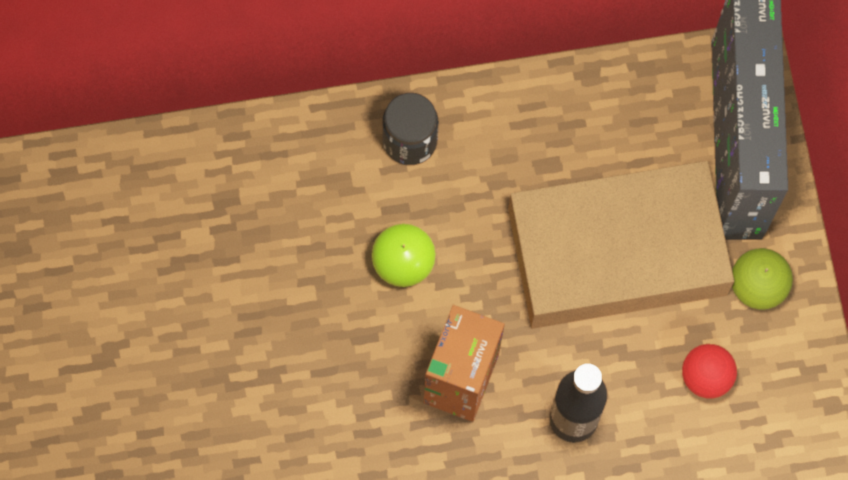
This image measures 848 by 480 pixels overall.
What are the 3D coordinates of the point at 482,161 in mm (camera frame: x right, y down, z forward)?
(73, -98, 3251)

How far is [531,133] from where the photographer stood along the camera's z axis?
3.261 meters

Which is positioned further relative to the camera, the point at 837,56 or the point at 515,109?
the point at 837,56

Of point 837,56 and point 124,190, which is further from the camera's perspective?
point 837,56

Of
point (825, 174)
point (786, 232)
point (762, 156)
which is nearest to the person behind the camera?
point (762, 156)

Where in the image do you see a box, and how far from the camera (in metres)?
(749, 117), 3.041 metres

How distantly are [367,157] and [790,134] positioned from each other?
1.746ft

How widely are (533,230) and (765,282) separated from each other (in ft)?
0.942

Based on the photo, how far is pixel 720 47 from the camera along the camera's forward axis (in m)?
3.202

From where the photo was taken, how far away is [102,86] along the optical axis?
13.971 feet

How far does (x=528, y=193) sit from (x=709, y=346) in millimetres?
287

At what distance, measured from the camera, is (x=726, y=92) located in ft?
10.314

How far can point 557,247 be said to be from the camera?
314.8 centimetres

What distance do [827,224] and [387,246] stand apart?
127.2cm

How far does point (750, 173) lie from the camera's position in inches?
119.00

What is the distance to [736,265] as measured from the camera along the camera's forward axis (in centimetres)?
316.8

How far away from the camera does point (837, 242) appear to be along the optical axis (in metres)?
4.204

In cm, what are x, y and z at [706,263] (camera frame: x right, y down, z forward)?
(34.2, 2.8, 314.5)
